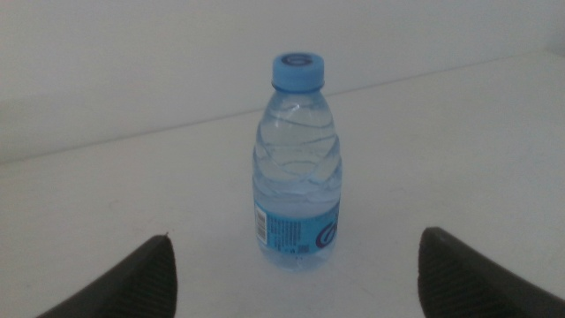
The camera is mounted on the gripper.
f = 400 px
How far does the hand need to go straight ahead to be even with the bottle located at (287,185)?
~0.137 m.
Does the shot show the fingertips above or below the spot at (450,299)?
Above.
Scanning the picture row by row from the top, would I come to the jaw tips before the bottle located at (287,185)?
No.
